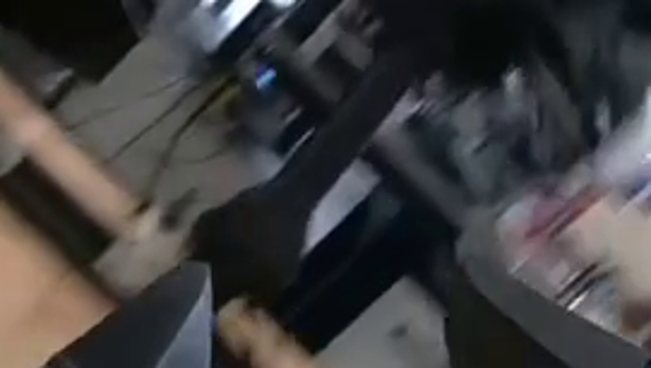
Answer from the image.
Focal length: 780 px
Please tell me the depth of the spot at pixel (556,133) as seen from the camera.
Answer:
Roughly 32.8 centimeters.
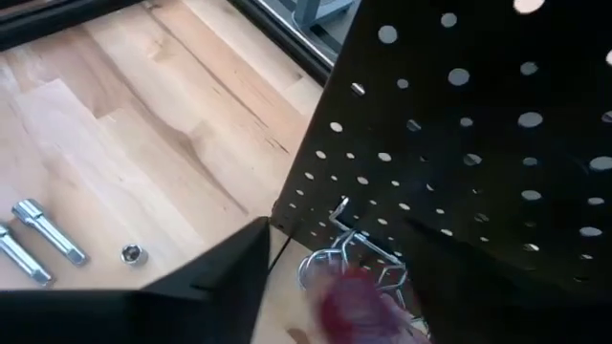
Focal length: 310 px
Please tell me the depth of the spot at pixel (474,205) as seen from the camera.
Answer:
Roughly 13.5 centimeters.
